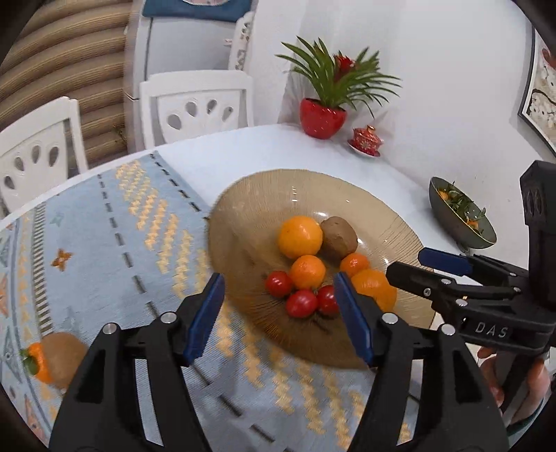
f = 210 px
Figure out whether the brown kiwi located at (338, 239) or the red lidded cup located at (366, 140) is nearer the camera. brown kiwi
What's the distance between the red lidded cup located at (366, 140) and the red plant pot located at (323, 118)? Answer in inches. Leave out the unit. 5.9
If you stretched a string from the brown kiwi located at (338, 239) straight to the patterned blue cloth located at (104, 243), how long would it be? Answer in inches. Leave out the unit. 12.5
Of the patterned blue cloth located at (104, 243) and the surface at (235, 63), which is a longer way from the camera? surface at (235, 63)
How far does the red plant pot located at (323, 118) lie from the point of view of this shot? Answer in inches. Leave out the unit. 23.1
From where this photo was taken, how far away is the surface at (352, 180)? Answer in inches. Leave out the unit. 19.5
